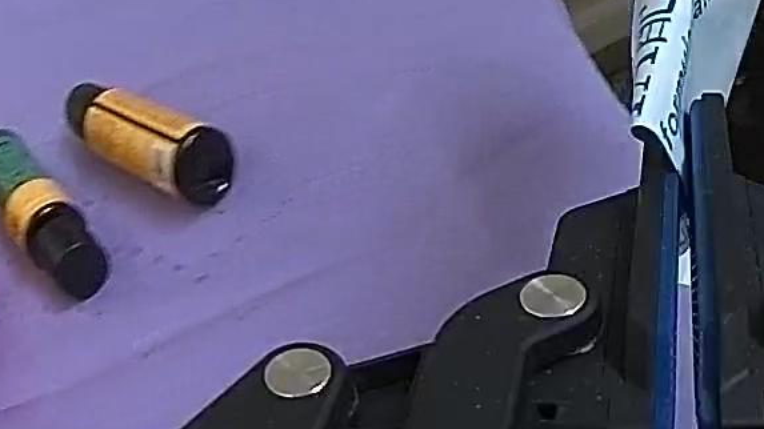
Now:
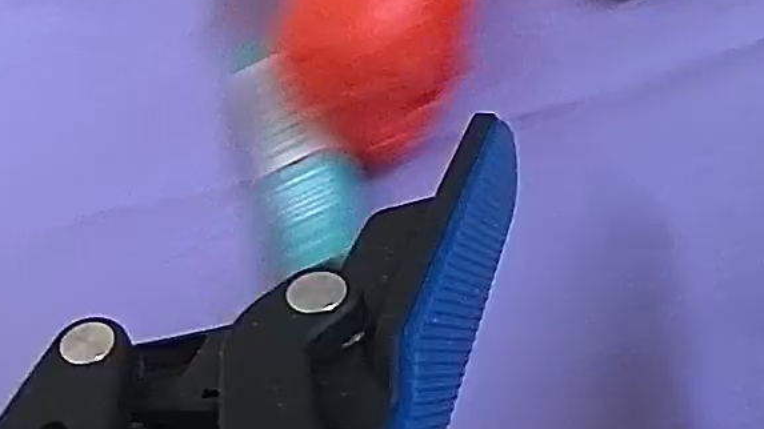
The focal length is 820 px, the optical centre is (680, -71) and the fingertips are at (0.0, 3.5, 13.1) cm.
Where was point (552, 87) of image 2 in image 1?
[17, 386]
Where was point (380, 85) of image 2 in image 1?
out of view
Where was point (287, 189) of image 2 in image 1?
out of view
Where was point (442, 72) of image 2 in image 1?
out of view
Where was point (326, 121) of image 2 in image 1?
out of view
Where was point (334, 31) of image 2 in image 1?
out of view
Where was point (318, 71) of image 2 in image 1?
out of view
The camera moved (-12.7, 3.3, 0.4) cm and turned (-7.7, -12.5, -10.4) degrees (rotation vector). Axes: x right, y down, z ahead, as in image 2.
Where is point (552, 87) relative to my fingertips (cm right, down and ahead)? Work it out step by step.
Match in image 1: (17, 386)
Lens distortion: too large to triangulate
Depth ≈ 18.4 cm
Right of the camera = (x - centre x) · depth / focal length = (552 - 680) · 18.4 / 820 = -2.9 cm
Down from the camera = (y - centre y) · depth / focal length = (87 - (-71)) · 18.4 / 820 = 3.5 cm
From the fingertips = (right, down, depth) - fingertips = (-2.9, 3.5, 18.4) - (0.0, 3.5, 13.1) = (-2.9, 0.0, 5.3) cm
Is that point where the fingertips would close? no
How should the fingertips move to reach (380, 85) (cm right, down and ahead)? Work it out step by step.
Match in image 1: out of view, so can't triangulate
Depth ≈ 15.2 cm
Right of the camera ≈ -5.9 cm
Down from the camera ≈ 3.1 cm
From the fingertips = (right, down, depth) - fingertips = (-5.9, 3.1, 15.2) - (0.0, 3.5, 13.1) = (-5.9, -0.4, 2.1) cm
Is that point where the fingertips would close? no
